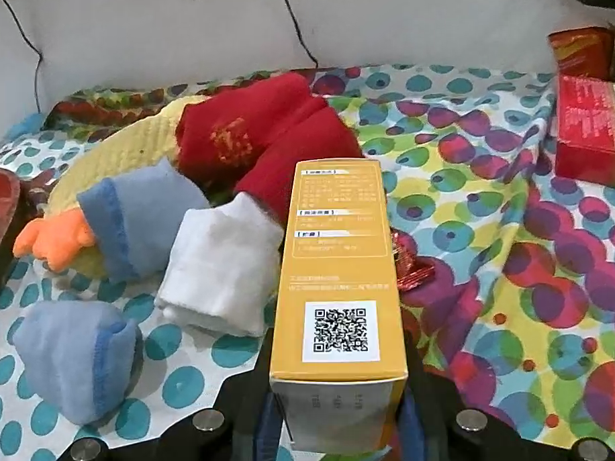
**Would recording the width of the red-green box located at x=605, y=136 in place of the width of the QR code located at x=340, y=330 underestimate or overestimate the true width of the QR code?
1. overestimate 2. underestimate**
1. overestimate

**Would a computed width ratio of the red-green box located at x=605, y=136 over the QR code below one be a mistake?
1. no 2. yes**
2. yes

